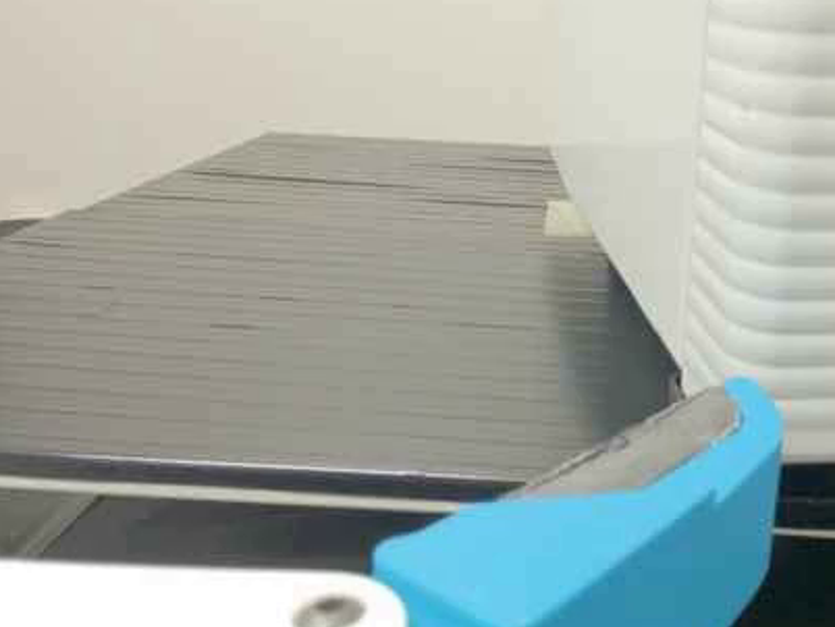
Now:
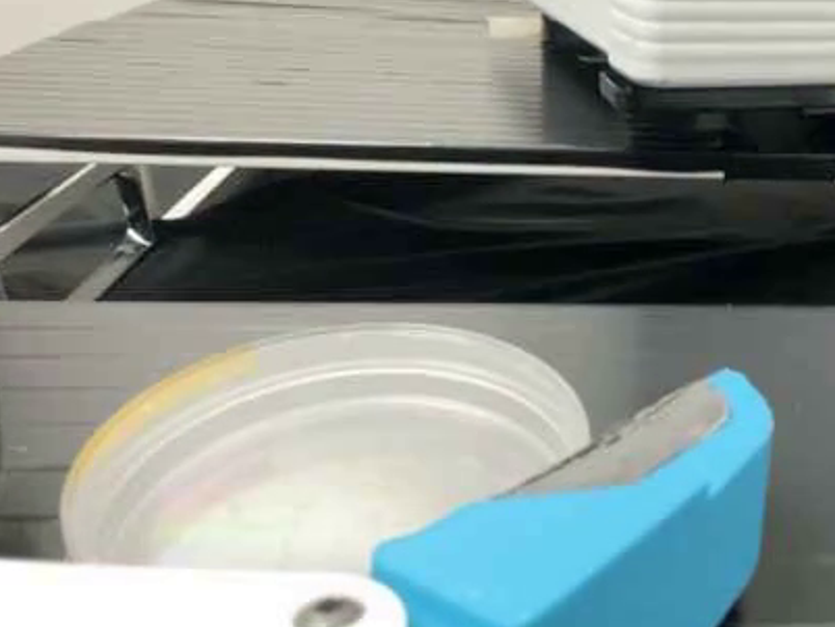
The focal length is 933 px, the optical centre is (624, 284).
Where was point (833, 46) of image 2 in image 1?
out of view
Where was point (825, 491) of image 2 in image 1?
out of view
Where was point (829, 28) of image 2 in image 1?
out of view
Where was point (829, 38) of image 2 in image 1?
out of view
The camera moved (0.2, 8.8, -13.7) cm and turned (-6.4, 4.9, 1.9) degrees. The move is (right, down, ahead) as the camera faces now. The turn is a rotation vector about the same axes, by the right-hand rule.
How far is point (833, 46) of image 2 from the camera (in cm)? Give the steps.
In image 1: out of view, so can't triangulate
Depth: about 35.2 cm
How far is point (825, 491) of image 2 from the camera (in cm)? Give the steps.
In image 1: out of view, so can't triangulate
Depth: about 19.8 cm
